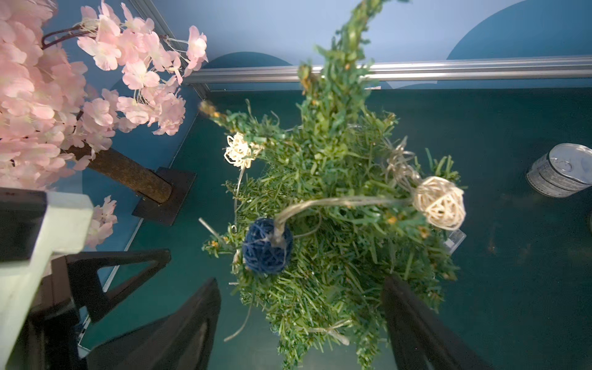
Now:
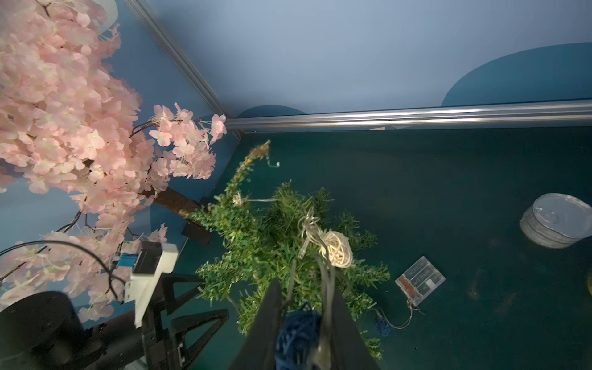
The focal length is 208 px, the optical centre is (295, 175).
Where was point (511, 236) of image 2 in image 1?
[519, 189]
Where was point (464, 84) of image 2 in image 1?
[476, 33]
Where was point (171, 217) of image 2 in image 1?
[117, 191]
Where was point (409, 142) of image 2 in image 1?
[408, 101]
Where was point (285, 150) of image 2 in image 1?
[267, 111]
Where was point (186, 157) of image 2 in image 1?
[146, 92]
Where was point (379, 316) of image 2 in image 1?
hidden
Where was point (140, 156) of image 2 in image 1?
[61, 85]
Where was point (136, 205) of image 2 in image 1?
[59, 168]
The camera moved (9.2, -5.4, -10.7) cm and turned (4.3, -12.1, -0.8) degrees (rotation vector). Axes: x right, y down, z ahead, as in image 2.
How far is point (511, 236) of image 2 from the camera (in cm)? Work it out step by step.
Match in image 1: (519, 189)
Lens distortion: small
Without the rotation = (519, 189) rotated by (-4.3, 12.1, 0.8) degrees = (647, 217)
Parallax in x = 647 − 511 = 136 px
Pixels from centre = 647 − 295 = 352 px
Depth = (focal length × move right − pixels from centre × move ahead) ÷ parallax = (208 × 9.2 − 352 × (-10.7)) ÷ 136 = (1913.6 − (-3766.4)) ÷ 136 = 5680 ÷ 136 = 41.8 cm
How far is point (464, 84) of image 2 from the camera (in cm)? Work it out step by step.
Match in image 1: (476, 33)
Lens distortion: small, but non-square pixels can throw off triangulation
Depth by eye ≈ 48.8 cm
